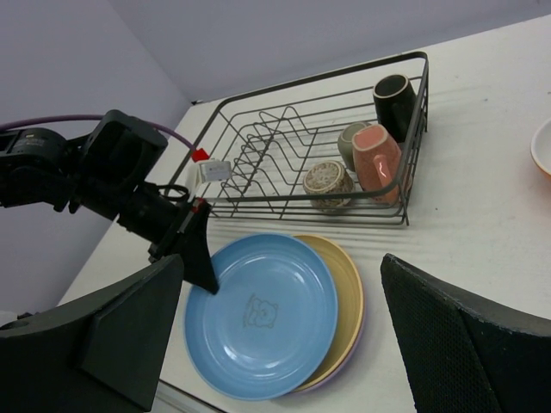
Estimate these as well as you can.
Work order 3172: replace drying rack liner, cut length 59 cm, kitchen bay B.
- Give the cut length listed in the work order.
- 59 cm
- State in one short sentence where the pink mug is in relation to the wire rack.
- The pink mug is in the wire rack.
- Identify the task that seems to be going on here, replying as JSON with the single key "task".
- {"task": "putting plates into a dish rack"}
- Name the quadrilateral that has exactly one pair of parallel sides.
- A trapezoid (trapezium)
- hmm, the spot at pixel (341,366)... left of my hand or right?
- right
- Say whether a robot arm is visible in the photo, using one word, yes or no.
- Yes
